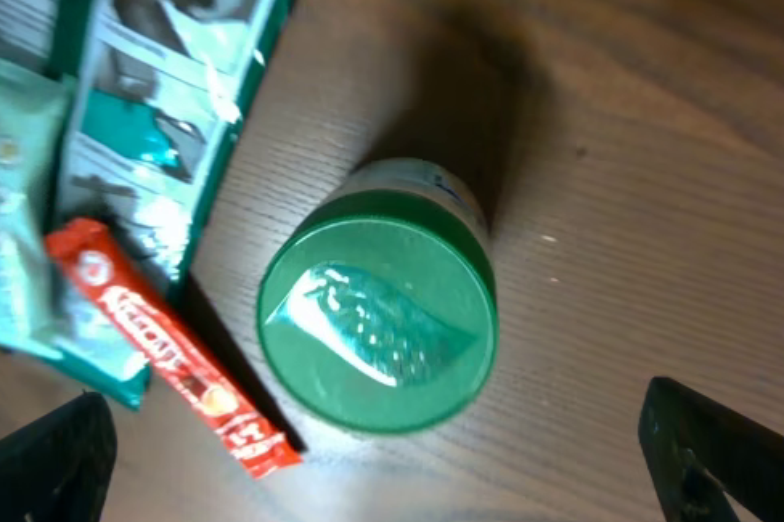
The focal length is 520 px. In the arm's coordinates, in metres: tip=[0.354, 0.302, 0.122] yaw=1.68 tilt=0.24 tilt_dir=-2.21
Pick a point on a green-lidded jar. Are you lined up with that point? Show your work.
Green-lidded jar: pixel (376, 299)
Where the gripper would land: (396, 330)
Offset right in the image ≈ -0.006 m
Offset up in the image ≈ 0.009 m
Image right, in the arm's axes = (cos(yaw), sin(yaw)) = (cos(1.68), sin(1.68)) = (-0.109, 0.994)
Image up, in the arm's axes = (-sin(yaw), cos(yaw)) = (-0.994, -0.109)
Move = offset right * image right + offset up * image up = -0.006 * (-0.109, 0.994) + 0.009 * (-0.994, -0.109) = (-0.008, -0.007) m
New position = tip + move = (0.354, 0.302) + (-0.008, -0.007) = (0.346, 0.295) m
Distance to move = sqrt((-0.008)^2 + (-0.007)^2) = 0.011 m
Lined up (within 0.02 m)? 0.011 < 0.02, so yes
